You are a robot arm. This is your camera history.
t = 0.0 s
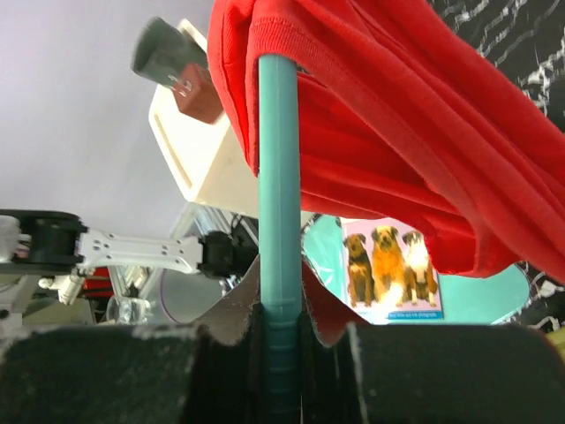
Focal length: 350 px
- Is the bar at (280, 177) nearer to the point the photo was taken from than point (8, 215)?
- Yes
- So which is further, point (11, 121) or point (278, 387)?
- Point (11, 121)
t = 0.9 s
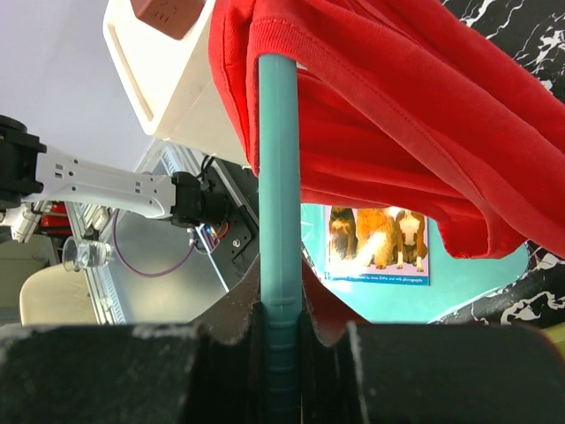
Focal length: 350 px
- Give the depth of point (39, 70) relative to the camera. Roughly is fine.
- 0.62m
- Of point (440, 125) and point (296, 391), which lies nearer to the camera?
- Point (296, 391)
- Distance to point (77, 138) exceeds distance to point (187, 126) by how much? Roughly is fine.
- 0.33m
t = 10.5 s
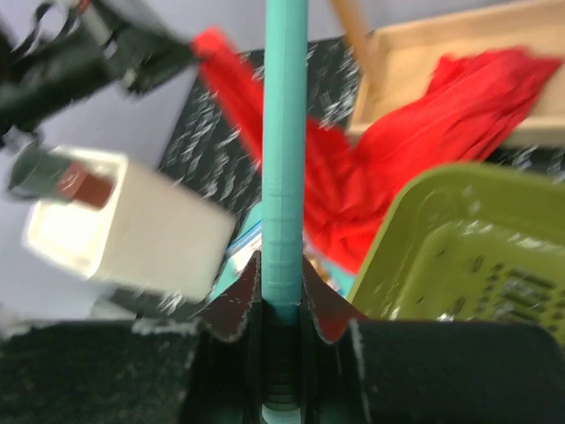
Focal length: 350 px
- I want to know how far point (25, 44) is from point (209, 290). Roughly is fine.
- 0.52m
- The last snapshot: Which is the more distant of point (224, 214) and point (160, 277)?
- Point (224, 214)
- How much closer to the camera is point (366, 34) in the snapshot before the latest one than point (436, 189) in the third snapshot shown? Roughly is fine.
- 0.32m
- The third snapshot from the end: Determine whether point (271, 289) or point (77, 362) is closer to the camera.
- Point (77, 362)
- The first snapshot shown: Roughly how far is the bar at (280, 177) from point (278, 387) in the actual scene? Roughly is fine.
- 0.05m
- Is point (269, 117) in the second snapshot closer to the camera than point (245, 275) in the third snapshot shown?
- Yes
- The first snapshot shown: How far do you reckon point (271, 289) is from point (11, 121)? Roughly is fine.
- 0.77m
